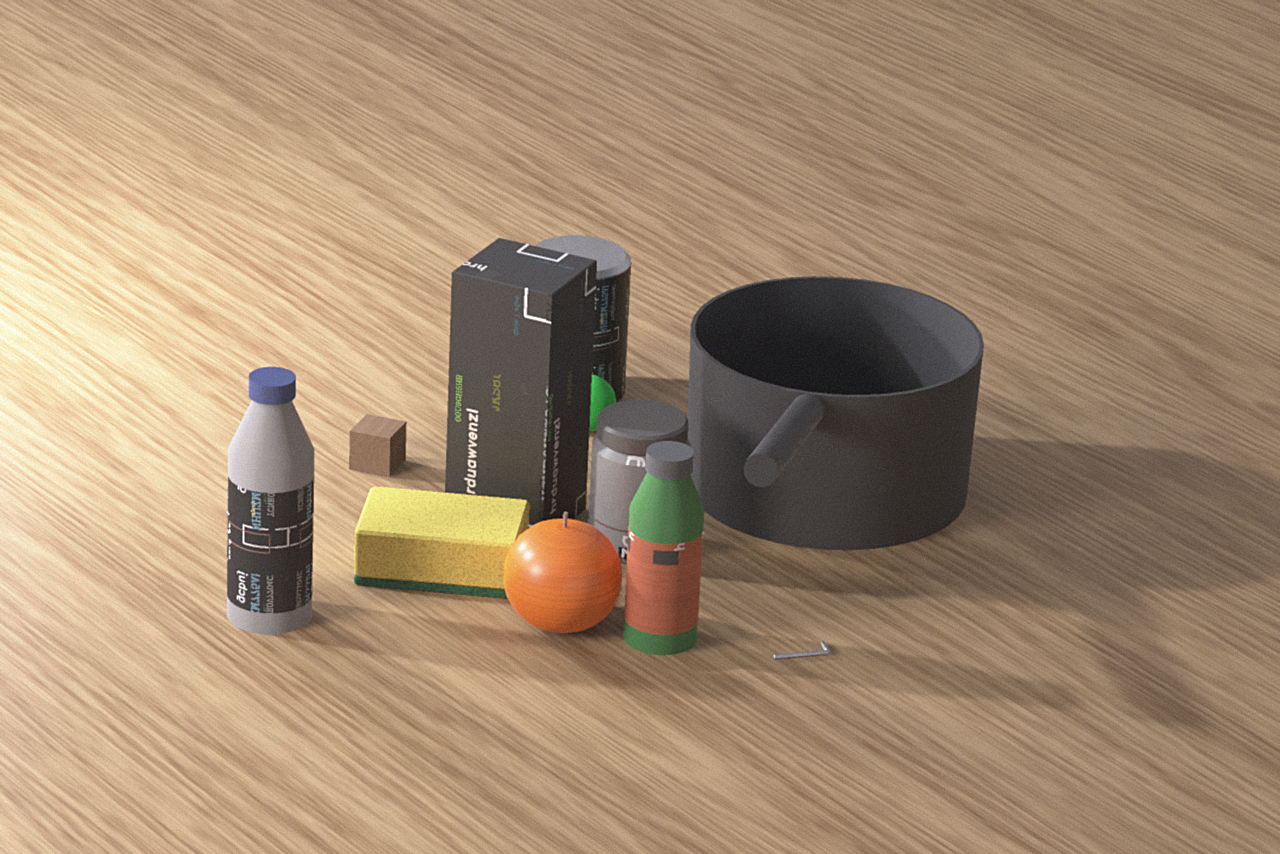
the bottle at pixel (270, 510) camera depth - 2.92 m
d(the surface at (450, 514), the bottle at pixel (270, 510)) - 0.16 m
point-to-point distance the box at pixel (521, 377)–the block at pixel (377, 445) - 0.17 m
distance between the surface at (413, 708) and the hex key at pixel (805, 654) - 0.26 m
